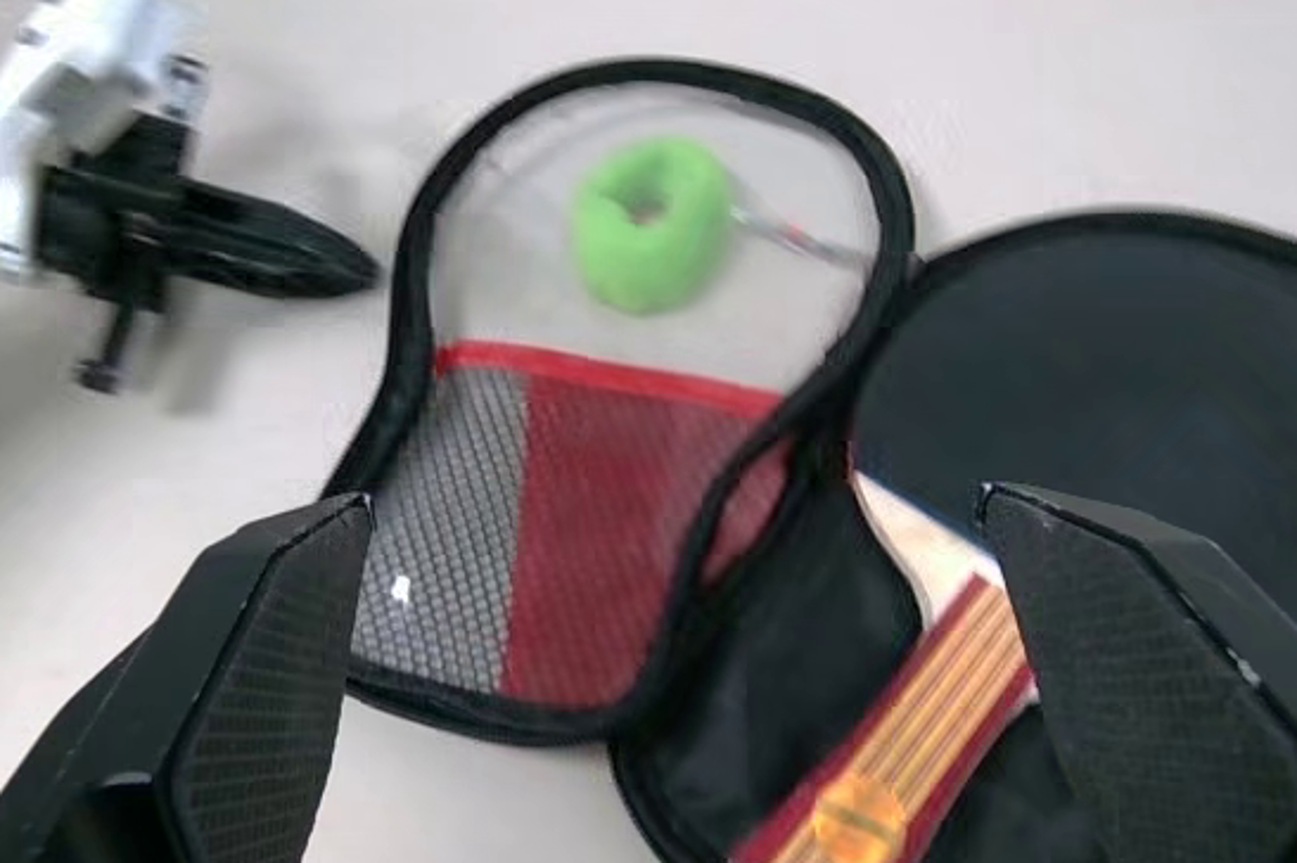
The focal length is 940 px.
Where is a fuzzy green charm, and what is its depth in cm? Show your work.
Pixel: (653, 205)
Endpoints: (572, 226), (729, 226)
Span in pixels = 729 - 572 = 157 px
Physical span ≈ 6.0 cm
Depth = focal length × physical span / span in pixels = 940 × 6.0 / 157 = 35.9 cm
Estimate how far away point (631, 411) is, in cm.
30.0
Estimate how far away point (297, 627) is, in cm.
8.3
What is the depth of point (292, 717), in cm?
8.0
